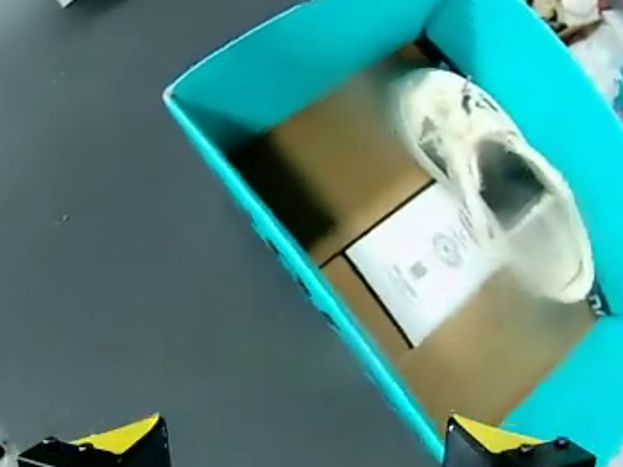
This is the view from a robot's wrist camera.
distance from camera to the surface at <276, 77>?
A. 28.5 centimeters
B. 20.2 centimeters
C. 14.4 centimeters
A
Is the surface at <194, 290> located more distant from the camera compared to the surface at <480, 178>?
A. No
B. Yes
B
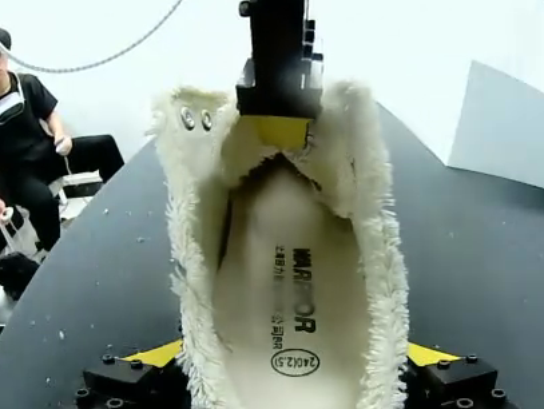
distance from camera to the surface at <461, 304>?
A. 13.1 centimeters
B. 23.7 centimeters
A
Is the surface at <193, 46> located more distant from the camera compared to the surface at <413, 259>?
A. No
B. Yes
B
